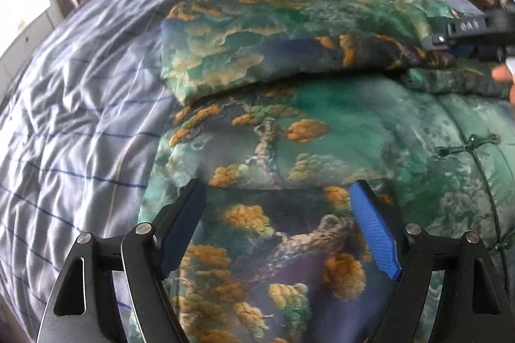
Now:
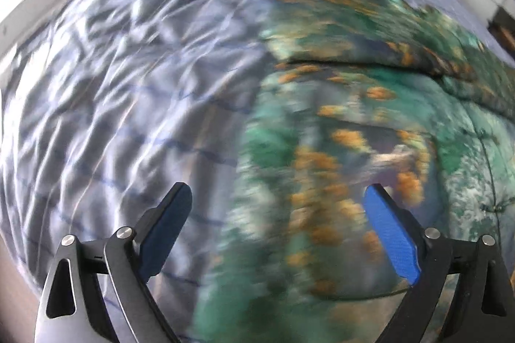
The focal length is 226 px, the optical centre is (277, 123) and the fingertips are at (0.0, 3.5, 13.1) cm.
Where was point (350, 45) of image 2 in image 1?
[262, 56]
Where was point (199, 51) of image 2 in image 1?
[110, 116]
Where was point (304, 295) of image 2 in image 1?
out of view
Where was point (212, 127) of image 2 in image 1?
[114, 212]
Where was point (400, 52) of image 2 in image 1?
[338, 49]
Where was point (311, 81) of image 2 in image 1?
[204, 135]
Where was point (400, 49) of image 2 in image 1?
[339, 45]
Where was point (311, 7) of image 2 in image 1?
[214, 18]
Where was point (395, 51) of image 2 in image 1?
[330, 49]
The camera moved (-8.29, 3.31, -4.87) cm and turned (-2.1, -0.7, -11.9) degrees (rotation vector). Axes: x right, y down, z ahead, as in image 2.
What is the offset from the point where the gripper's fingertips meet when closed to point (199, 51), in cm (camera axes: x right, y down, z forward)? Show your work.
Same point in image 1: (110, 116)
Lens distortion: too large to triangulate
Depth ≈ 24.3 cm
Right of the camera ≈ -9.1 cm
Down from the camera ≈ -8.4 cm
Offset = (right, down, depth) − fingertips = (-9.1, -8.4, 24.3) − (0.0, 3.5, 13.1) = (-9.1, -11.9, 11.2) cm
Between the fingers? no
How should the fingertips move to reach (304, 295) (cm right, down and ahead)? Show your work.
Same point in image 1: out of view, so can't triangulate
Depth ≈ 10.2 cm
Right of the camera ≈ 1.6 cm
Down from the camera ≈ 10.0 cm
Offset = (right, down, depth) − fingertips = (1.6, 10.0, 10.2) − (0.0, 3.5, 13.1) = (1.6, 6.5, -2.9) cm
Between the fingers? no
